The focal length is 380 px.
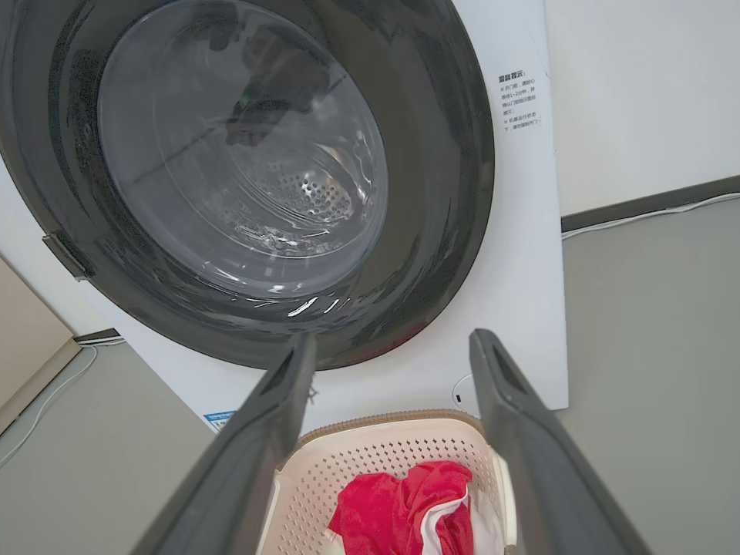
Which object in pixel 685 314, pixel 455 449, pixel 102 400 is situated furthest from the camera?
pixel 102 400

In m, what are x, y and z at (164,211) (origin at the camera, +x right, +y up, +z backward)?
(-0.263, 0.084, -0.502)

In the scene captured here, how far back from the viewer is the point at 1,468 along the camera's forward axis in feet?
3.537

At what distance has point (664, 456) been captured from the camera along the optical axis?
51.4 centimetres

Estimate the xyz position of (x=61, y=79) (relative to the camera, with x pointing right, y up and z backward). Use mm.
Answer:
(-304, 195, -388)

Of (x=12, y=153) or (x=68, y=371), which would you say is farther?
(x=68, y=371)

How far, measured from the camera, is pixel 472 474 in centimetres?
50.2

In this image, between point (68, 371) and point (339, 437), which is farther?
point (68, 371)

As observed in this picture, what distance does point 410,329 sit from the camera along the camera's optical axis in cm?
47.9

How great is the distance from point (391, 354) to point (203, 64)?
1.392 ft

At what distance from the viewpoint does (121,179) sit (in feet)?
1.536

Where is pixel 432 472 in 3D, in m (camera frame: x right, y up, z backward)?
(0.083, -0.264, -0.488)

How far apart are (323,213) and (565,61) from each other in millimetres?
722

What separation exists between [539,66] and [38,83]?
1.582 ft

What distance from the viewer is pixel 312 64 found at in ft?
1.276

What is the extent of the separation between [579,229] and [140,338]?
3.657 feet

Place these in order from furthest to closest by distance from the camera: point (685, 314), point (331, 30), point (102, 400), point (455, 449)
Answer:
point (102, 400)
point (685, 314)
point (455, 449)
point (331, 30)

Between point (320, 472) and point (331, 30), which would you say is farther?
point (320, 472)

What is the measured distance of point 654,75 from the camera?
2.682 feet

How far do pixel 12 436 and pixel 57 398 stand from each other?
16.4 cm

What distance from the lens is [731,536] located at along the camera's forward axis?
1.322 ft

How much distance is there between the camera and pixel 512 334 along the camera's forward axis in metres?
0.535

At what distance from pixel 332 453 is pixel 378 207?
372mm
